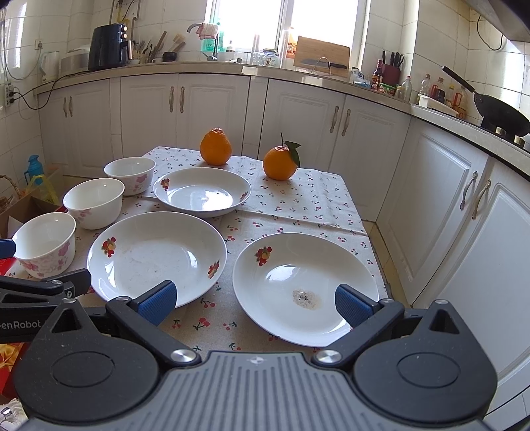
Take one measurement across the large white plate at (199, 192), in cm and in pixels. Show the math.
True size ≈ 17.6 cm
Edges: (153, 189), (248, 195)
Size in pixels = √((248 − 153)² + (195 − 189)²) = 95 px
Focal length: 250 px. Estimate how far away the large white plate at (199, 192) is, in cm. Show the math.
Distance = focal length × true size / size in pixels = 250 × 17.6 / 95 = 46.3 cm
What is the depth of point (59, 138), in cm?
125.9
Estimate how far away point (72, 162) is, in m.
1.37
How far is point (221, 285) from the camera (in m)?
0.30
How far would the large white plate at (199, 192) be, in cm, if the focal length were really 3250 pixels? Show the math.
Distance = focal length × true size / size in pixels = 3250 × 17.6 / 95 = 602.1 cm
